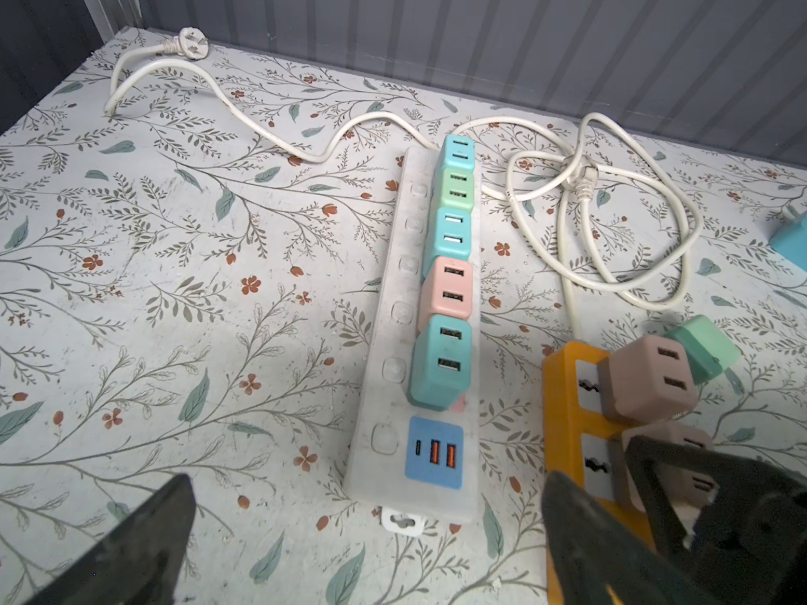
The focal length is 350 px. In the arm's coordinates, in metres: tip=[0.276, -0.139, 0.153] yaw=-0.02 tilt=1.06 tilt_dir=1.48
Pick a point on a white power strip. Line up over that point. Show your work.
White power strip: at (398, 315)
Spot straight below the gripper: (337, 518)
Offset right in the picture ≈ 0.038 m
Offset up in the picture ≈ 0.117 m
Picture right, in the arm's axes = (cos(yaw), sin(yaw)) = (cos(-0.02), sin(-0.02)) = (1.000, -0.020)
Picture up, in the arm's axes = (-sin(yaw), cos(yaw)) = (0.020, 1.000)
Move = offset right × picture right + offset up × picture up = 0.038 × (1.000, -0.020) + 0.117 × (0.020, 1.000) = (0.040, 0.116) m
Goal = tip + move = (0.276, -0.139) + (0.040, 0.116) = (0.316, -0.023) m
Length of the move = √(0.040² + 0.116²) = 0.123 m
Already lined up (within 0.02 m)? 0.123 ≥ 0.02, so no
